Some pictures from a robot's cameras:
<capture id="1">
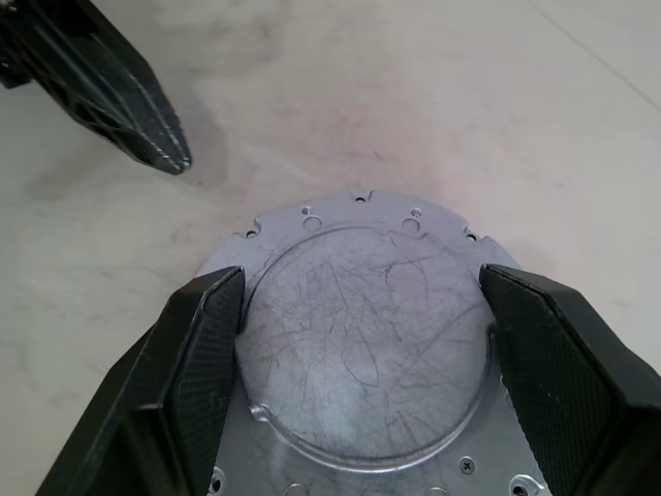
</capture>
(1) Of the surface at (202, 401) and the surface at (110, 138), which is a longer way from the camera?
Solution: the surface at (110, 138)
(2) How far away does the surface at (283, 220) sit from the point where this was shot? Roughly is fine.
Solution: around 11 cm
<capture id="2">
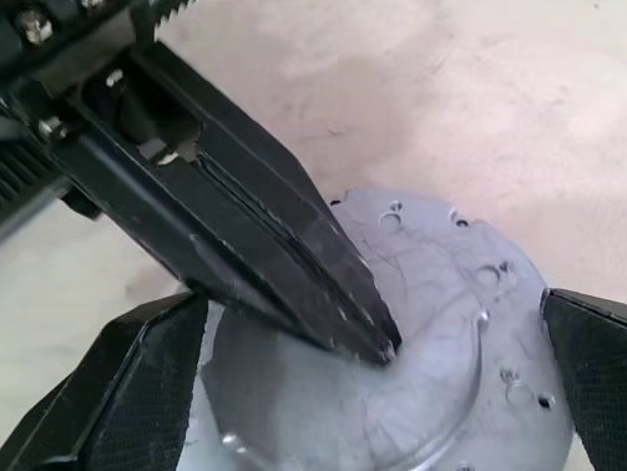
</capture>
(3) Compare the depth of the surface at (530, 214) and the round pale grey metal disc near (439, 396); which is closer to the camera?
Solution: the round pale grey metal disc near (439, 396)
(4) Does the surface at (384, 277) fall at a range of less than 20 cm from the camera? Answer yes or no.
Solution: yes
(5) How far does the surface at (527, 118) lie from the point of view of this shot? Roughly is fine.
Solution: around 18 cm
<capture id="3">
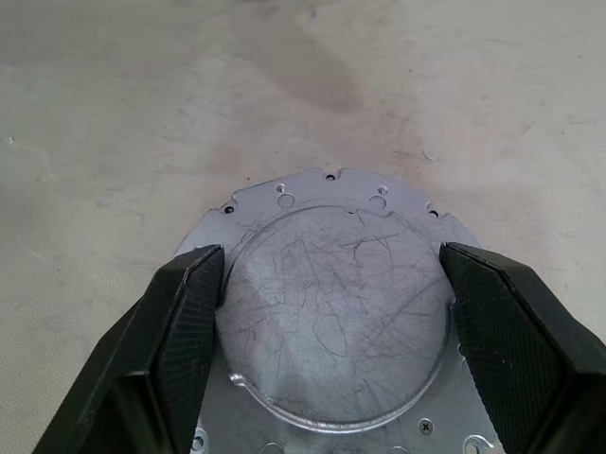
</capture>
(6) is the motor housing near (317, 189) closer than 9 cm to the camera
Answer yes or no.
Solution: no
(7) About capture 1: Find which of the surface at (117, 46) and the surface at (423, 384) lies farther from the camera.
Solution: the surface at (117, 46)
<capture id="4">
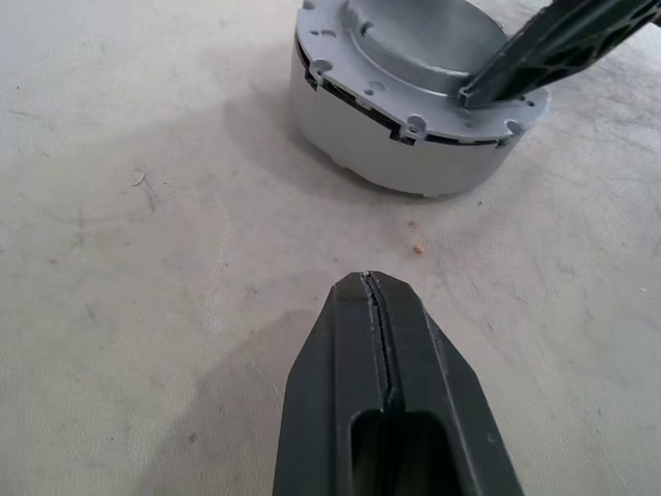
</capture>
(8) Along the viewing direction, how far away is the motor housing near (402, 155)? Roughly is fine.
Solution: around 13 cm
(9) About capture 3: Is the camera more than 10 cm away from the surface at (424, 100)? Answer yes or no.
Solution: yes
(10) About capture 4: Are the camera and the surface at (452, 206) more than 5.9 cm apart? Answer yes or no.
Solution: yes
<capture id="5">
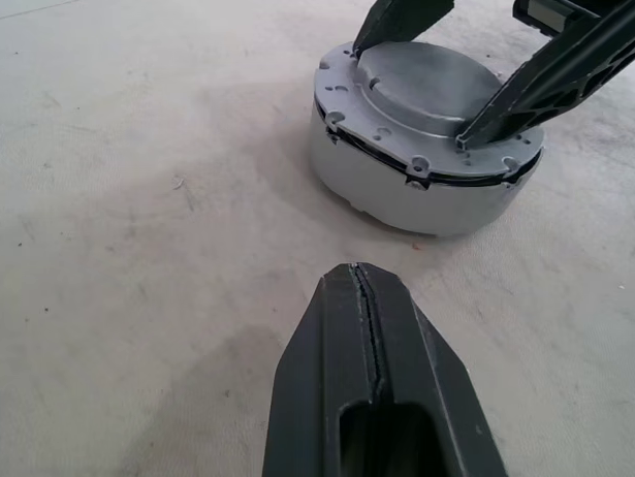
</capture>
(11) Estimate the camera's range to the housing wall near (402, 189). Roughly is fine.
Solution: around 14 cm
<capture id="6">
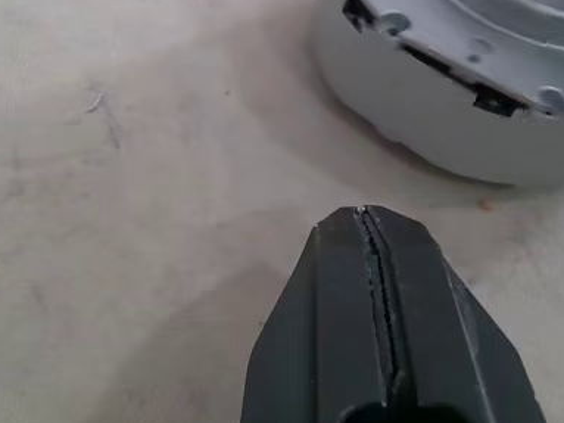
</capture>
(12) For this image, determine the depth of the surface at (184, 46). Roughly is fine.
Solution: around 14 cm
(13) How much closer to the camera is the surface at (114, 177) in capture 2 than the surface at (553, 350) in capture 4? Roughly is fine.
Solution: 3 cm
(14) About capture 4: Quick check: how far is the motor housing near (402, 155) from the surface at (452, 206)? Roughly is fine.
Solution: around 3 cm
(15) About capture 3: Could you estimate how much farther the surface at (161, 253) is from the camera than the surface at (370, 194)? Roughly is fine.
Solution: around 2 cm
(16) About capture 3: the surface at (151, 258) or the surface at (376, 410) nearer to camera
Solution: the surface at (376, 410)
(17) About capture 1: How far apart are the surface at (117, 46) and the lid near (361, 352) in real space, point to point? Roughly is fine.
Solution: around 11 cm
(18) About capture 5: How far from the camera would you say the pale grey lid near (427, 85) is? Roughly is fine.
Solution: around 15 cm
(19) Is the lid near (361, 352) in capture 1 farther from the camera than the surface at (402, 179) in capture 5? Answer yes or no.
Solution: no
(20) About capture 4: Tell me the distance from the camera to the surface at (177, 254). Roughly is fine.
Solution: around 12 cm
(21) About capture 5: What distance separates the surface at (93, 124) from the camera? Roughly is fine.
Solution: around 18 cm
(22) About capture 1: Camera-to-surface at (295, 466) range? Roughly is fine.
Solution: around 8 cm
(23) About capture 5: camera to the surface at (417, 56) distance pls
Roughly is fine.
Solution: around 17 cm
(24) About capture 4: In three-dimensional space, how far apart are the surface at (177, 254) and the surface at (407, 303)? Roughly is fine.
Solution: around 7 cm
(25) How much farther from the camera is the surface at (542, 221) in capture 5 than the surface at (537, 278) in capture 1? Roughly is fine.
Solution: 9 cm
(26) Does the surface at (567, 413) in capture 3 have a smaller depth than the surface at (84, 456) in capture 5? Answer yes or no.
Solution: yes
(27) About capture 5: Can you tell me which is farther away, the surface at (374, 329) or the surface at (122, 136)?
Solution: the surface at (122, 136)
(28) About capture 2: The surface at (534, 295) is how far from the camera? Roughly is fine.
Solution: around 10 cm
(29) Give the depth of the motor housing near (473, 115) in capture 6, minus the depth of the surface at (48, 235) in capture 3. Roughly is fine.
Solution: -3 cm
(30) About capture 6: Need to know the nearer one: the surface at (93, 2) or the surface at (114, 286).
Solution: the surface at (114, 286)
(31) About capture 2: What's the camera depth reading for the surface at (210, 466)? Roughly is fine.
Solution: around 9 cm
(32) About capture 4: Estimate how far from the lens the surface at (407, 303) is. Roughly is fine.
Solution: around 7 cm
